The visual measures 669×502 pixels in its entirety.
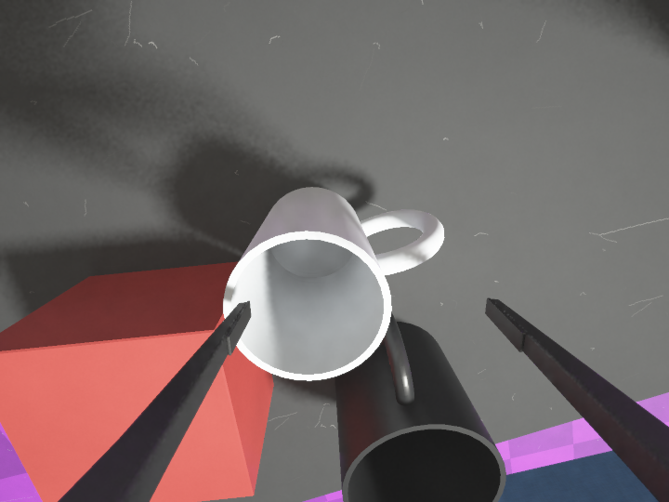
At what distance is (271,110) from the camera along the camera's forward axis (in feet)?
0.679

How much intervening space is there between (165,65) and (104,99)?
0.043 metres

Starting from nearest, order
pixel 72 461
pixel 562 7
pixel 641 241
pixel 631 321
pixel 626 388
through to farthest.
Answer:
pixel 72 461 → pixel 562 7 → pixel 641 241 → pixel 631 321 → pixel 626 388

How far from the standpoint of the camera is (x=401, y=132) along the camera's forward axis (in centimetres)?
21.4

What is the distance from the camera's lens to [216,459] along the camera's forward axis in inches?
7.03

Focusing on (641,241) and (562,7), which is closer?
(562,7)

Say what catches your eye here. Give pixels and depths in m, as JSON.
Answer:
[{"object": "box", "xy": [118, 369], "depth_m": 0.158}, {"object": "mug", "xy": [321, 284], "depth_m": 0.230}]

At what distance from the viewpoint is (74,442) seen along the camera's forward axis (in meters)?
0.171

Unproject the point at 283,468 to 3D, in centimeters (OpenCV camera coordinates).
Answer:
(-4.5, 19.4, 30.4)

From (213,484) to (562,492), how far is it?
1.831 feet

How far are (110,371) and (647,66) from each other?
34.2cm

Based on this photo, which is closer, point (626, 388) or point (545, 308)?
point (545, 308)

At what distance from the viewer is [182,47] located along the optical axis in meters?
0.194

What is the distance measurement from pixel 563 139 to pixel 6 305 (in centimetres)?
39.6

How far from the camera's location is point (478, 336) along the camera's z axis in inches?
10.51

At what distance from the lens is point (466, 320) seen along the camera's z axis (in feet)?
0.858

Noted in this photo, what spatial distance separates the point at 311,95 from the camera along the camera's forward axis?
0.674ft

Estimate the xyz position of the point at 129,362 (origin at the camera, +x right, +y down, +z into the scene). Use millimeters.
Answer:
(-94, 51, 157)
